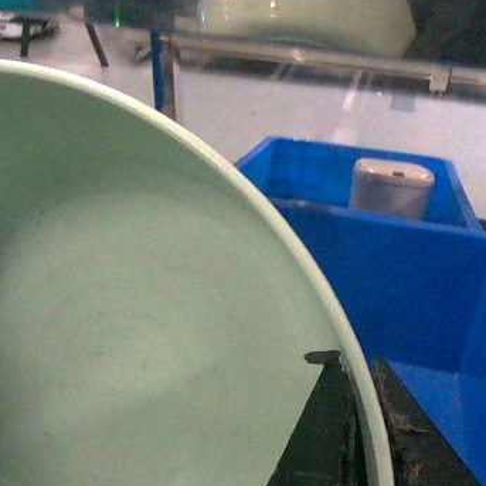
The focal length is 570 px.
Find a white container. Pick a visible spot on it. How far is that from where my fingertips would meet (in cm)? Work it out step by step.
Where the fingertips would meet: pixel (354, 375), depth: about 10.1 cm
White container: pixel (391, 187), depth: about 88.1 cm
Forward = object depth - fingertip depth = 88.1 - 10.1 = 78.0 cm
Right of the fingertips: about 12.6 cm
Down from the fingertips: about -11.3 cm
Total distance = sqrt(forward^2 + right^2 + down^2) = sqrt(78.0^2 + 12.6^2 + (-11.3)^2) = 79.8 cm
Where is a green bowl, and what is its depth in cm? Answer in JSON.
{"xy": [53, 346], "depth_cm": 12.3}
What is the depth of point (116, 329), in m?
0.121
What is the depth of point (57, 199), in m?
0.112
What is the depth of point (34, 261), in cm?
11.9
